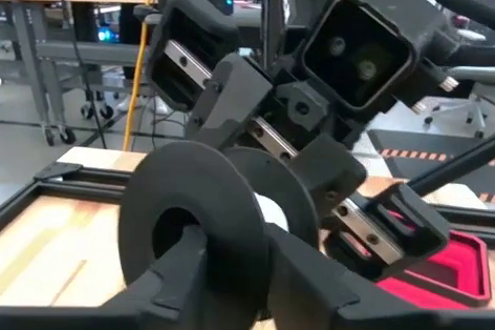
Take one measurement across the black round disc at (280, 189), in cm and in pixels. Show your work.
Actual span ≈ 1.3 cm
Edge pixels: (271, 198), (296, 176)
Span in pixels = sqrt((296 - 271)^2 + (198 - 176)^2) = 33 px
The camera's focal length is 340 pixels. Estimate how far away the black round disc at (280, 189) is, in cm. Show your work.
Depth = focal length * actual span / span in pixels = 340 * 1.3 / 33 = 13.4 cm
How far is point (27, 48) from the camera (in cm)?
219.3
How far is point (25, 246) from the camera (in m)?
0.454
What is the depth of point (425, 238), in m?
0.155
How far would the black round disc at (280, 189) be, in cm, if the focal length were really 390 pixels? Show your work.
Depth = focal length * actual span / span in pixels = 390 * 1.3 / 33 = 15.4 cm
